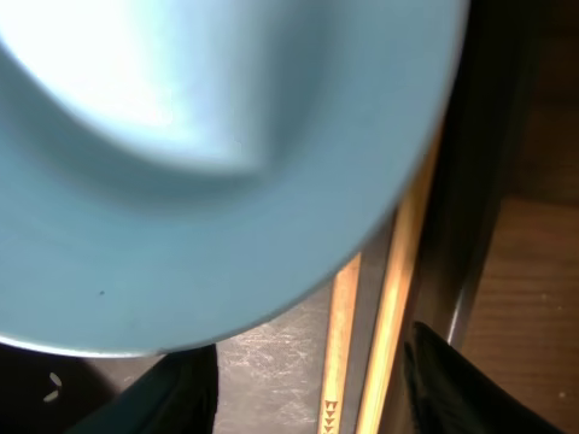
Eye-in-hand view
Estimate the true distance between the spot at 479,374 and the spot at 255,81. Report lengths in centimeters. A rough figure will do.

8

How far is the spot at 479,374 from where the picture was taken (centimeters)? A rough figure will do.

7

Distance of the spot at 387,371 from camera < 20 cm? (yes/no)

Yes.

